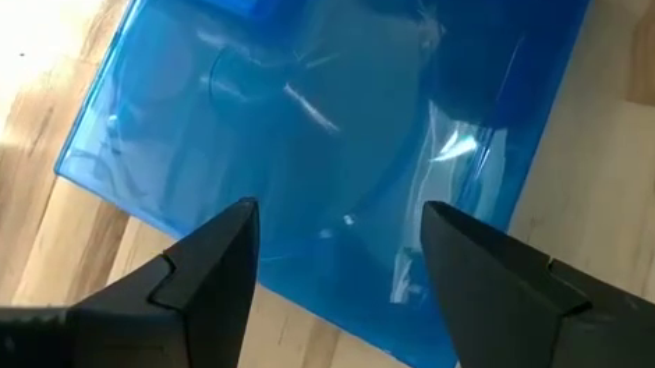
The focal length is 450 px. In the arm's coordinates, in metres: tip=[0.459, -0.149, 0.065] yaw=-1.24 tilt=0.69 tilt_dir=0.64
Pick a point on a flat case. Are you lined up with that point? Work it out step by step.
Flat case: pixel (319, 128)
Going straight down, the gripper lands at: (373, 241)
Gap right in the picture ~ -0.018 m
Gap up in the picture ~ 0.041 m
Picture right, in the arm's axes = (cos(yaw), sin(yaw)) = (cos(-1.24), sin(-1.24)) = (0.325, -0.946)
Picture up, in the arm's axes = (-sin(yaw), cos(yaw)) = (0.946, 0.325)
Move = gap right * picture right + gap up * picture up = -0.018 * (0.325, -0.946) + 0.041 * (0.946, 0.325) = (0.033, 0.030) m
New position = tip + move = (0.459, -0.149) + (0.033, 0.030) = (0.492, -0.119) m
Distance to move = sqrt(0.033**2 + 0.030**2) = 0.045 m
Lined up (within 0.02 m)? 0.045 >= 0.02, so no
